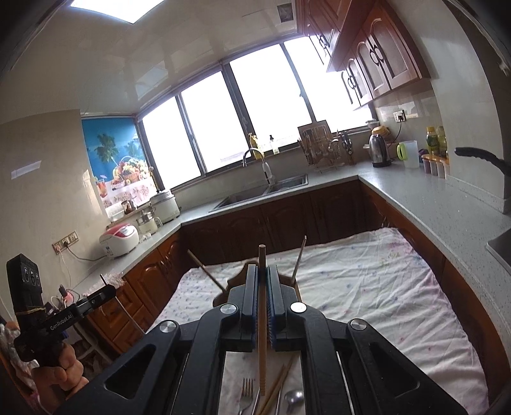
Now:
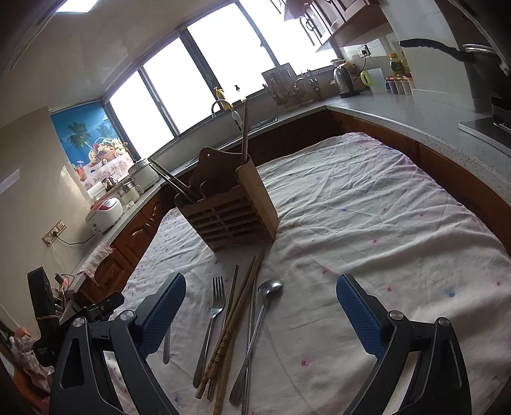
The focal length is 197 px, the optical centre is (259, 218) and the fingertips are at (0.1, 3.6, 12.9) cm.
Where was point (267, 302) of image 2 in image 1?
[291, 408]
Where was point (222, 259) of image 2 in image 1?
[250, 357]
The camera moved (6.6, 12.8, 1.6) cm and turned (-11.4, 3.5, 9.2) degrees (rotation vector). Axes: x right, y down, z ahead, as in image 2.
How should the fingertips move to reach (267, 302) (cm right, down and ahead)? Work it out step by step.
In image 1: (291, 408)
Lens distortion: too large to triangulate
Estimated depth ≈ 22.5 cm
Right of the camera ≈ 1.0 cm
Down from the camera ≈ 10.4 cm
From the fingertips = (right, down, depth) − fingertips = (1.0, 10.4, 22.5) − (0.1, 3.6, 12.9) = (0.9, 6.8, 9.6) cm
Between the fingers? no
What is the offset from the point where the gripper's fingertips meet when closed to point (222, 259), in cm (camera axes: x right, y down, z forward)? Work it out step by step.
In image 1: (250, 357)
Lens distortion: too large to triangulate
Estimated depth ≈ 33.9 cm
Right of the camera ≈ -6.6 cm
Down from the camera ≈ 7.2 cm
From the fingertips = (right, down, depth) − fingertips = (-6.6, 7.2, 33.9) − (0.1, 3.6, 12.9) = (-6.7, 3.6, 21.0) cm
Between the fingers? no
